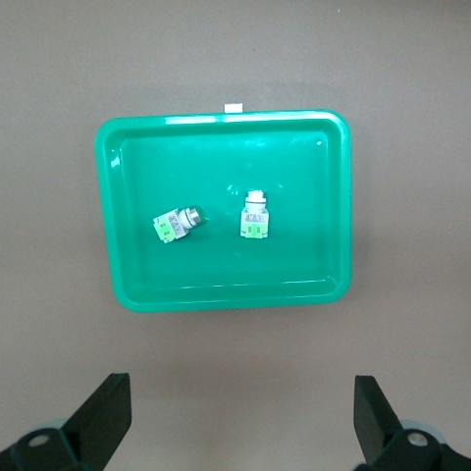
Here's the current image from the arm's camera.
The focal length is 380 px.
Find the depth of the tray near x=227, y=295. 54.3cm
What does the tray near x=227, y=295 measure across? 33.5cm
